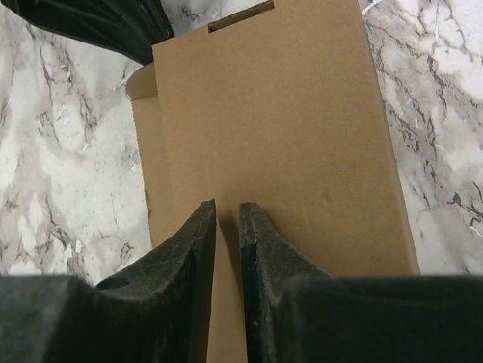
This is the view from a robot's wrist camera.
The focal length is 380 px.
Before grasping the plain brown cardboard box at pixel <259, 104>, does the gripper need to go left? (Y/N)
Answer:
N
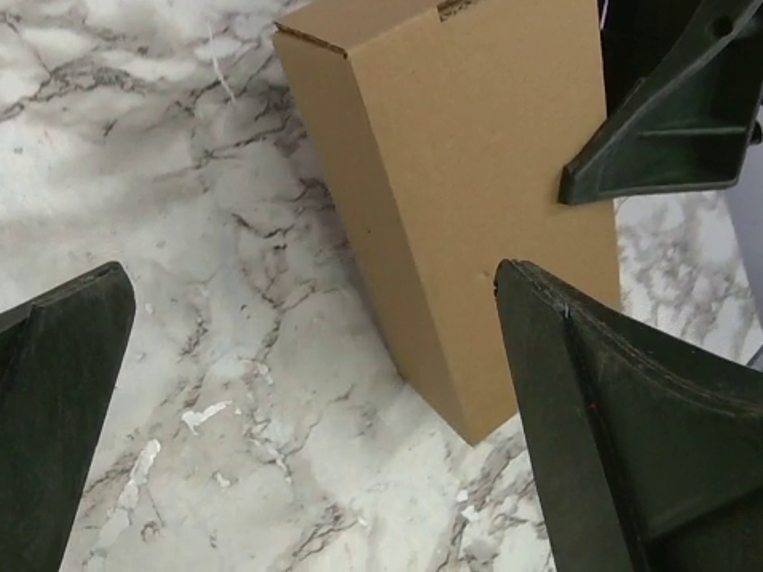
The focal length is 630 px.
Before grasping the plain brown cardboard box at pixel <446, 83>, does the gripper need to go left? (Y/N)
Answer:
N
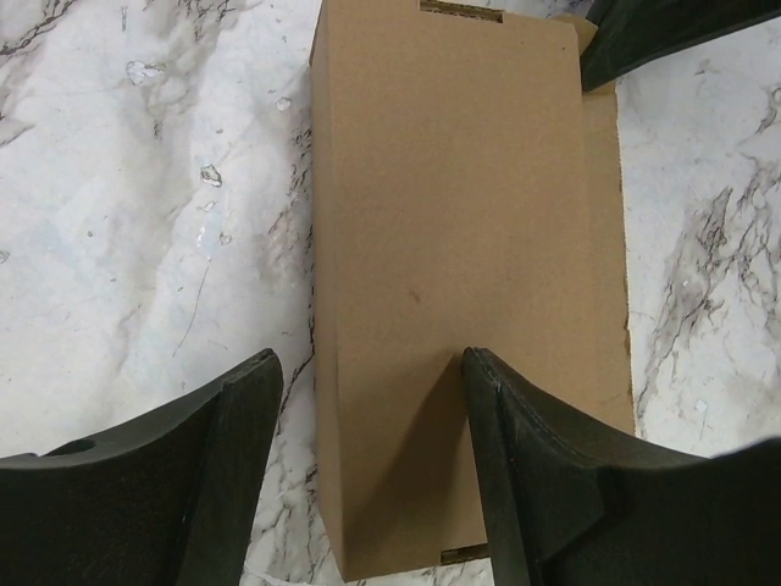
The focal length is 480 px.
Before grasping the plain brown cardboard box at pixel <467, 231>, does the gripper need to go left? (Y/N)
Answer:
N
